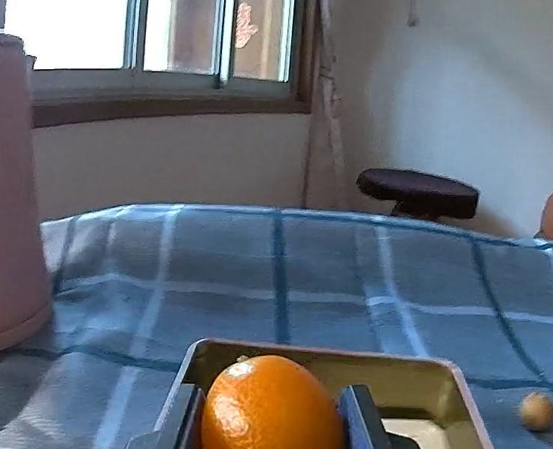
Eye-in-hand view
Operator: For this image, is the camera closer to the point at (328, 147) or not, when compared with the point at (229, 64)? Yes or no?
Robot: no
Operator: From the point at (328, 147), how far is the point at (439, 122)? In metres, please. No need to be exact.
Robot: Best guess: 0.7m.
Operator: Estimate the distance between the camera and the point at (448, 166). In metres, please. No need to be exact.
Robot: Around 2.5m.
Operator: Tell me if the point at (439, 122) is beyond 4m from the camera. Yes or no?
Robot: no
